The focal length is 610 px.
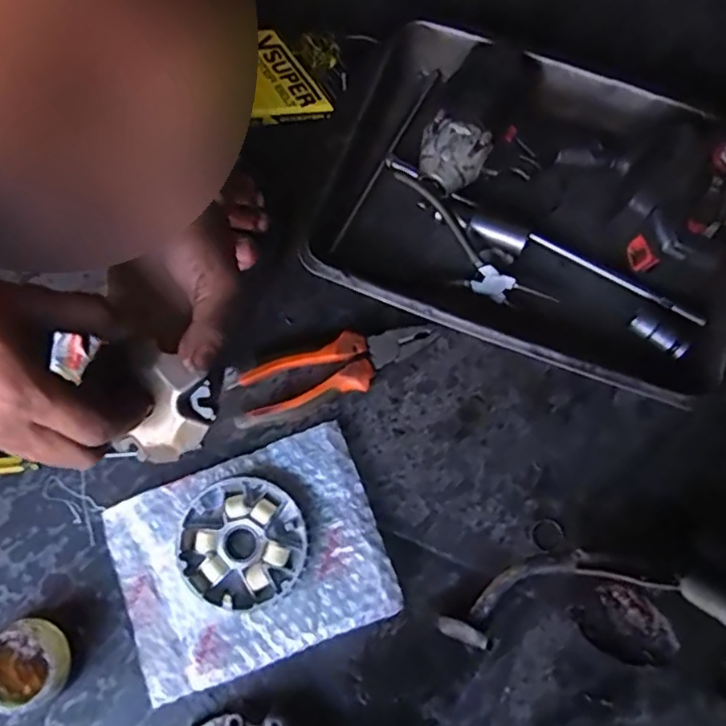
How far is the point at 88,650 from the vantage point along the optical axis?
46.1cm

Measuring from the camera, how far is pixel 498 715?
0.45 meters

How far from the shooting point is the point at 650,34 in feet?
1.93

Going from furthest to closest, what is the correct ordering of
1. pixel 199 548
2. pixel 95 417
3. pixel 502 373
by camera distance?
pixel 502 373 → pixel 199 548 → pixel 95 417

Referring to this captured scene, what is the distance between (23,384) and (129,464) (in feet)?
0.66

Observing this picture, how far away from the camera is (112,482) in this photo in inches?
19.14

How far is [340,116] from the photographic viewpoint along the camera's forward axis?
21.49 inches

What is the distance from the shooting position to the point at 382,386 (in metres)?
0.50

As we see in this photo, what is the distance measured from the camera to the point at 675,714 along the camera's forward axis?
1.463ft

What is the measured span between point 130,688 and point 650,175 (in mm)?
557

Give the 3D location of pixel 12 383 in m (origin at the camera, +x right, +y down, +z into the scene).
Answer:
(-0.171, 0.010, 0.300)

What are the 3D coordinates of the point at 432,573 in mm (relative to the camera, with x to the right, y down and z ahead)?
(54, 161, 470)

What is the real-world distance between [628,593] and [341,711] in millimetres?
234

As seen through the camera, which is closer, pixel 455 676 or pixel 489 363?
pixel 455 676

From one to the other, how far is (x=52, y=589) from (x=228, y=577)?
142 millimetres

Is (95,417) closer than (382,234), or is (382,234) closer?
(95,417)

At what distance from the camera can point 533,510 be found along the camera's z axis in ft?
1.57

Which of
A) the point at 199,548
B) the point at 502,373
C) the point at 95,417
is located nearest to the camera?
the point at 95,417

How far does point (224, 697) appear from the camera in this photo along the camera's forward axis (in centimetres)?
44.9

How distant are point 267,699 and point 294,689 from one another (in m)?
0.02

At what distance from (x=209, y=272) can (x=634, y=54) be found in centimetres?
49.2

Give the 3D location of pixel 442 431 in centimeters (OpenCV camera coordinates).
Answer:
(6.4, 5.5, 49.1)

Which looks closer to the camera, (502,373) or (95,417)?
(95,417)
